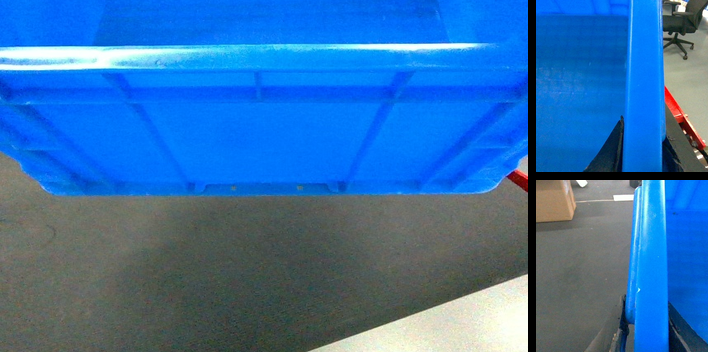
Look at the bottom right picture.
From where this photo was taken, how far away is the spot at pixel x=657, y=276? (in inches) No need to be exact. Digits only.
3

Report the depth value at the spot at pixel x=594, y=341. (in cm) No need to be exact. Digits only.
7

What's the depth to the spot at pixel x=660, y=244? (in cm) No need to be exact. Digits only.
8

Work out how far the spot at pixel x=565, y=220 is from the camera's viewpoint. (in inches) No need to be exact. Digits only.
32

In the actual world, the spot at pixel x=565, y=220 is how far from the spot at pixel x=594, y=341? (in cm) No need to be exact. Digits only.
86

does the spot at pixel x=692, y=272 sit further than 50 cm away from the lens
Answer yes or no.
no

